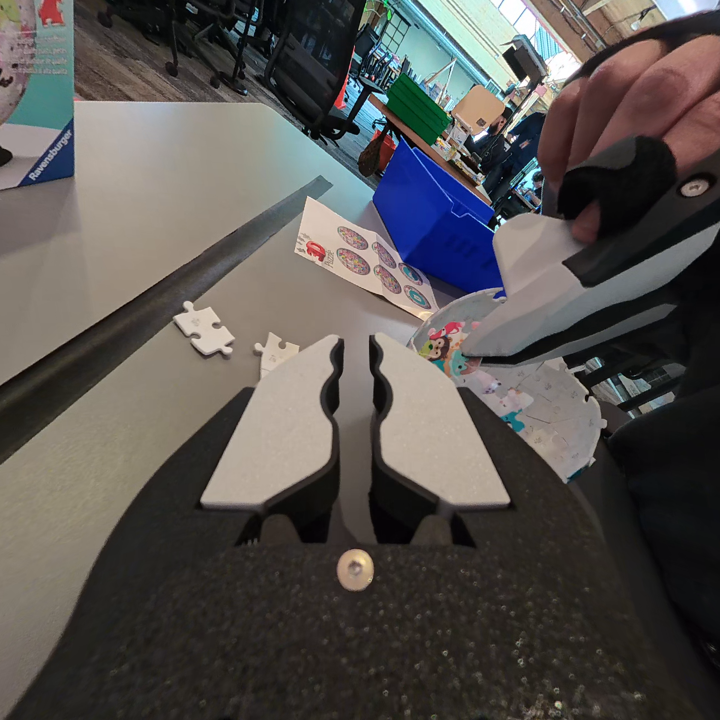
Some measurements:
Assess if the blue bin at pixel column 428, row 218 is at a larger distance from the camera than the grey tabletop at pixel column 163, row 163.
Yes.
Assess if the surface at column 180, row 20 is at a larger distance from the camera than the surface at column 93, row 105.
Yes.
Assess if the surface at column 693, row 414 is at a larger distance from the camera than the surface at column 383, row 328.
Yes.
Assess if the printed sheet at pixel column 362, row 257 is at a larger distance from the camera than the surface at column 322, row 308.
Yes.
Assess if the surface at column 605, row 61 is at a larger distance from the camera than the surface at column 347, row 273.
No.
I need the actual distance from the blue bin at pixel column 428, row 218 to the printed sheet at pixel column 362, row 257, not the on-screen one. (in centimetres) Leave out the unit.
11.6
